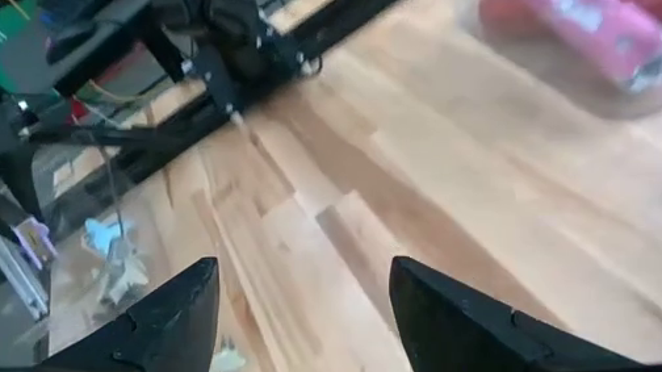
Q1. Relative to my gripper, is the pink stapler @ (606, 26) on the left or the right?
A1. For the pink stapler @ (606, 26), it's right.

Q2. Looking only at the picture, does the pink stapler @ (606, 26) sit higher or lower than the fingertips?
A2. The pink stapler @ (606, 26) is higher in the picture.

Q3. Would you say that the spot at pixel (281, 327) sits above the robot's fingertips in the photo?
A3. No.

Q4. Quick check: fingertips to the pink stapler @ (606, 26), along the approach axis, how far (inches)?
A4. Approximately 8.6 in.

